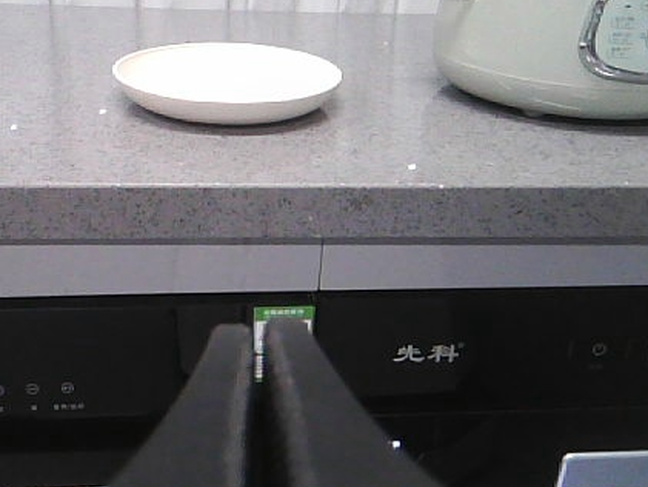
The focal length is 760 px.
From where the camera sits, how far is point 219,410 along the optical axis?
8.9 cm

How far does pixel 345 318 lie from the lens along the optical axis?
57.6 cm

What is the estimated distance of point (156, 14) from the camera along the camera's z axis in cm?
100.4

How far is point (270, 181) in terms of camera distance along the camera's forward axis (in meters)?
0.51

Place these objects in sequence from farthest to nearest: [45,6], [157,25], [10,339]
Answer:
[45,6], [157,25], [10,339]

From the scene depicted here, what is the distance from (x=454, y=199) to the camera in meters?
0.53

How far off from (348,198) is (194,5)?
0.66 metres

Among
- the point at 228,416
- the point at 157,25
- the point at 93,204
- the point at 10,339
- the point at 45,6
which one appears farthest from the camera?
the point at 45,6

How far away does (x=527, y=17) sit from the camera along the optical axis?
0.62m

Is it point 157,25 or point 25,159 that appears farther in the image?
point 157,25

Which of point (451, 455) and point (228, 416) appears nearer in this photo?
point (228, 416)

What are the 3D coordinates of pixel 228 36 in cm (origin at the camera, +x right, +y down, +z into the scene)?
(-11.5, -25.1, 90.3)

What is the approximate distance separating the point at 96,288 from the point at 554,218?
32.3 cm

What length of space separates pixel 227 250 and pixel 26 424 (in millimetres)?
205

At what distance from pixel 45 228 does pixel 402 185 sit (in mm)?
241

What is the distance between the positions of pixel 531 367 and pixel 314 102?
26.7 cm

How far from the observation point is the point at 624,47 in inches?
23.58

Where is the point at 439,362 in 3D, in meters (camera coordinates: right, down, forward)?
(0.088, 0.091, 0.608)

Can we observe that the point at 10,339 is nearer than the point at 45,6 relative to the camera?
Yes

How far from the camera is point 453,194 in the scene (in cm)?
52.8

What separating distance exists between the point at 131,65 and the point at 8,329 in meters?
0.26

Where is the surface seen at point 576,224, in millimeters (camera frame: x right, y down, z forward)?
(174, -14, 552)

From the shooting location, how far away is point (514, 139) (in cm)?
61.7
